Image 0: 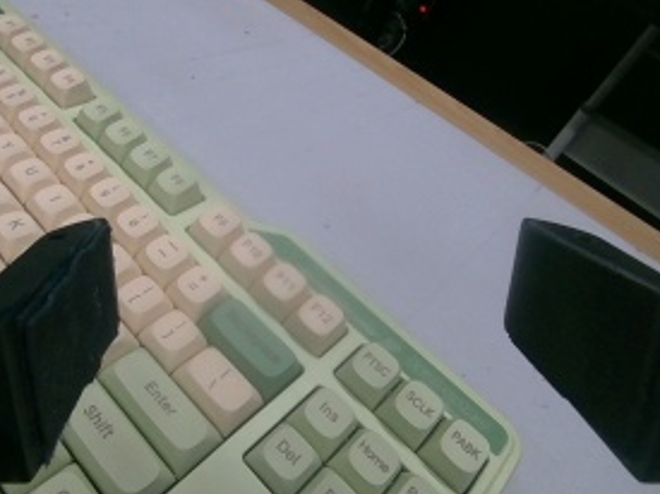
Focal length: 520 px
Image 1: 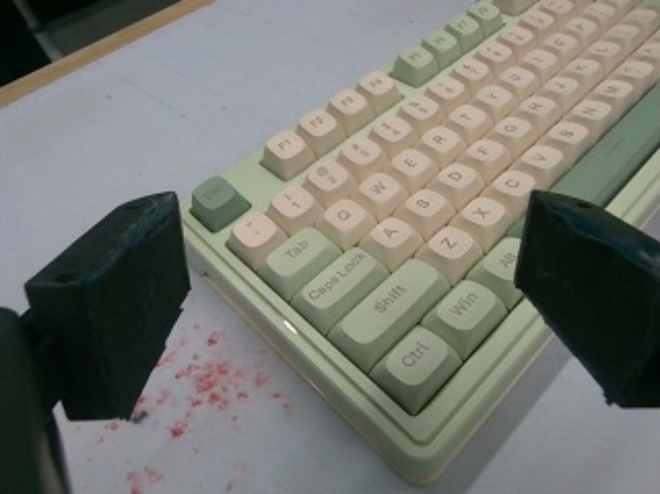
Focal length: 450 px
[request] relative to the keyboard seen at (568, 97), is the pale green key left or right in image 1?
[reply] left
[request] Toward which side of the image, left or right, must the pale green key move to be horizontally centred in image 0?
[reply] right
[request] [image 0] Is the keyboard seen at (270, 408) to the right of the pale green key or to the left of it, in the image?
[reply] right
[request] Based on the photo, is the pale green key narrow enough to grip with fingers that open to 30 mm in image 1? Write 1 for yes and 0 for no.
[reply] 1
